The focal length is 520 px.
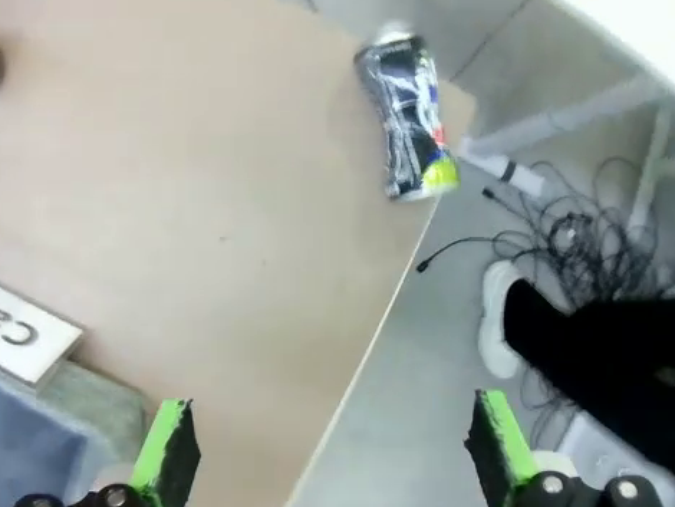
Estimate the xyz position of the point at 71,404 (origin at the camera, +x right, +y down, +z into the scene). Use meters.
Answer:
(-0.161, 0.091, 0.276)

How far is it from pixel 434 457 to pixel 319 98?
1.192m

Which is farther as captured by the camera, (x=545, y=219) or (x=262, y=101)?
(x=545, y=219)

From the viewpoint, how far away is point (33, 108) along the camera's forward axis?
0.331 meters

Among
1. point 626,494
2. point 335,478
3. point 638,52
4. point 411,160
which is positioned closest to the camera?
point 626,494

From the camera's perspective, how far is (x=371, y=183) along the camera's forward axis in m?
0.369

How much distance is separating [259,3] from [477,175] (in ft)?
3.440

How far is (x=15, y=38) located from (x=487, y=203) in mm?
1185

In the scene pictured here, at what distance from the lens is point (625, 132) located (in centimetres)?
138.3

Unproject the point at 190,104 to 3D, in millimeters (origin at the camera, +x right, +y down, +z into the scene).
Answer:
(-104, -107, 349)

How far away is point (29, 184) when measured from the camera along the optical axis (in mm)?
332

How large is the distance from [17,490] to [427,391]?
1.107 meters

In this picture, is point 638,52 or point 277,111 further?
point 638,52

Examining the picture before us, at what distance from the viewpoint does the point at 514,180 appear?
4.295 ft

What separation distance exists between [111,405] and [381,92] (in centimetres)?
27.0

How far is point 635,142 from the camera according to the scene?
1389 mm

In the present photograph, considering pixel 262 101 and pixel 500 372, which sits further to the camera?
pixel 500 372

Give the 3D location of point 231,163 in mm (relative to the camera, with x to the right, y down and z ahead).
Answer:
(-74, -63, 354)

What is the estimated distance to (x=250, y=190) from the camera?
35.6cm

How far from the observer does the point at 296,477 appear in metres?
0.364

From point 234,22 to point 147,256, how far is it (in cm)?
18.3

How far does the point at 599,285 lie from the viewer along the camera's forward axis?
1367 millimetres

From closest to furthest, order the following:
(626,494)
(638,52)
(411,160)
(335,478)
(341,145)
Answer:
(626,494) → (411,160) → (341,145) → (638,52) → (335,478)
